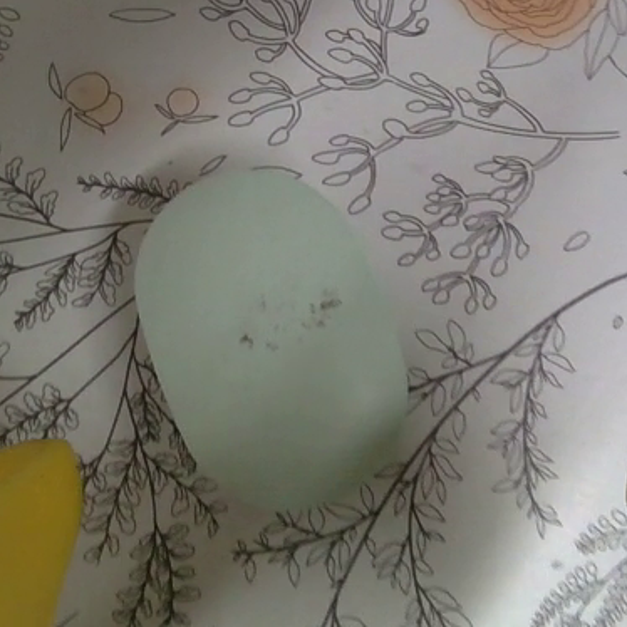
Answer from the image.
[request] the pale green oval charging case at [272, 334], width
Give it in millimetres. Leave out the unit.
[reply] 40
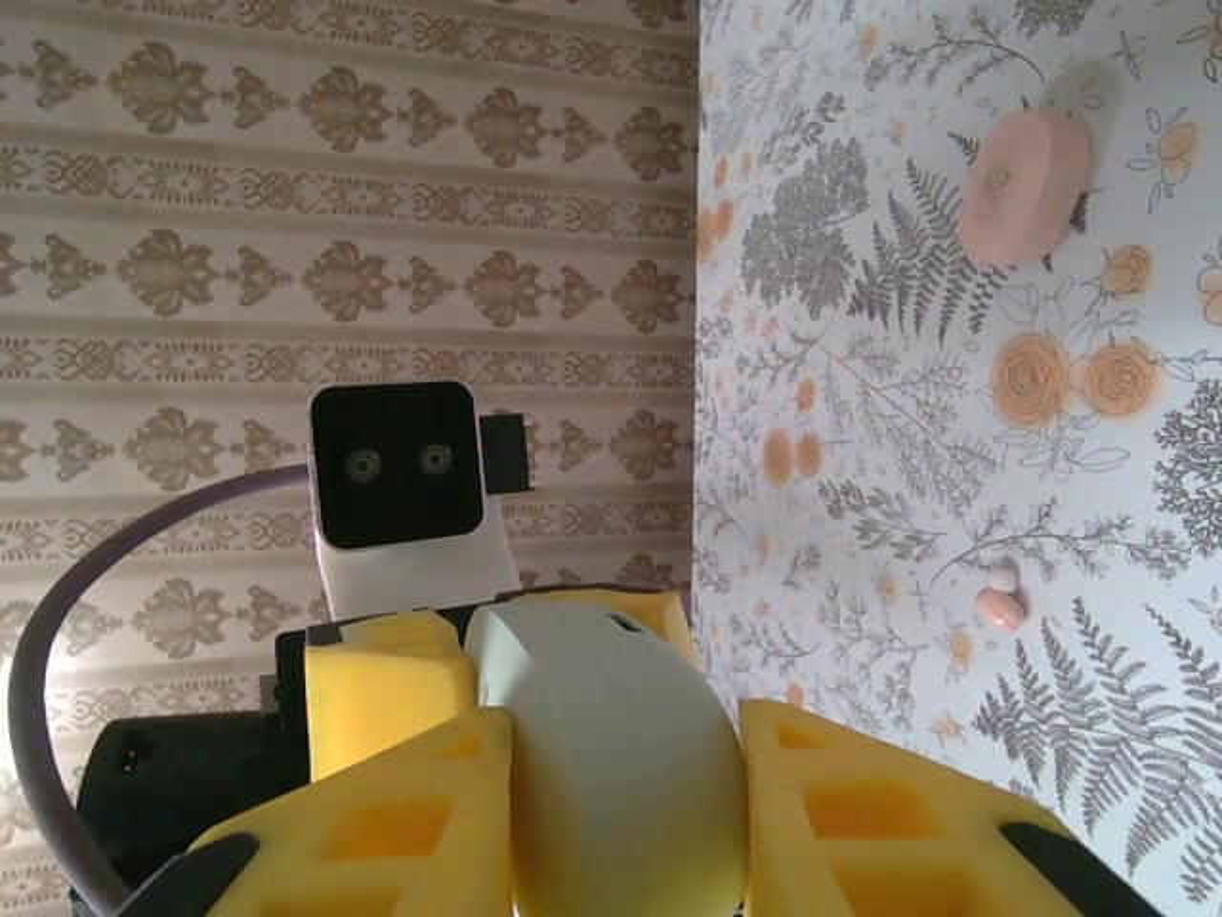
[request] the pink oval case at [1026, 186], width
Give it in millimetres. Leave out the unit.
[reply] 44
